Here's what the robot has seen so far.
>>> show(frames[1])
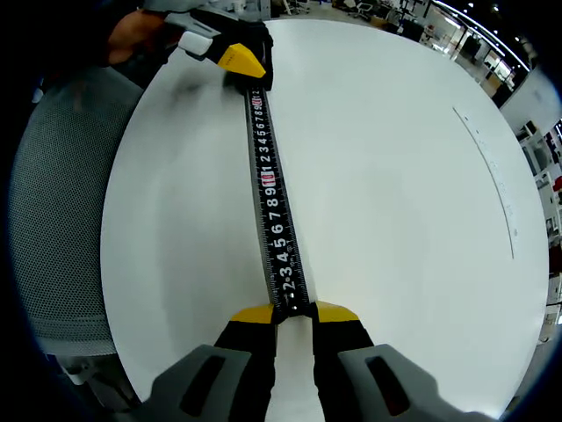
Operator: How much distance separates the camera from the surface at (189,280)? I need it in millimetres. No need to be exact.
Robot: 131
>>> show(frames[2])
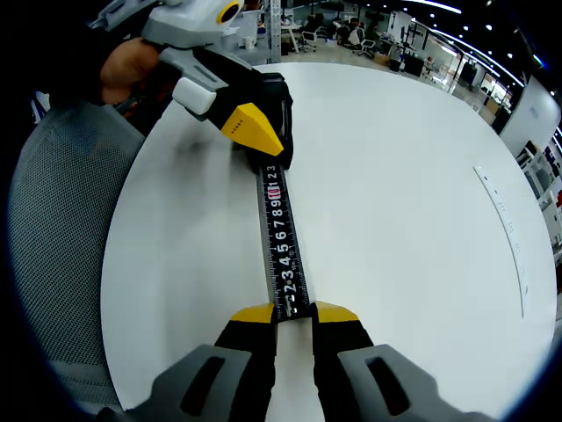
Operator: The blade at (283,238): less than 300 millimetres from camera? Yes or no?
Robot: Yes
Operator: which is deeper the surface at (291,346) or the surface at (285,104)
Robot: surface at (285,104)
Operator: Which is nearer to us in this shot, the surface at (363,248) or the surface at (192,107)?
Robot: surface at (192,107)
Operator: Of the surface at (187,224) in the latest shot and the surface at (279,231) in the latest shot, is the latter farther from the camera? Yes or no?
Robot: No
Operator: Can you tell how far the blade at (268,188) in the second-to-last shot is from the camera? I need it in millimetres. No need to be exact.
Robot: 133
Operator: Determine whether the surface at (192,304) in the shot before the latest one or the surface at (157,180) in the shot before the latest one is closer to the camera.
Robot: surface at (192,304) in the shot before the latest one
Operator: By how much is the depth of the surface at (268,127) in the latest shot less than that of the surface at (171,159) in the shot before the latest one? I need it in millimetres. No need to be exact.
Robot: 33
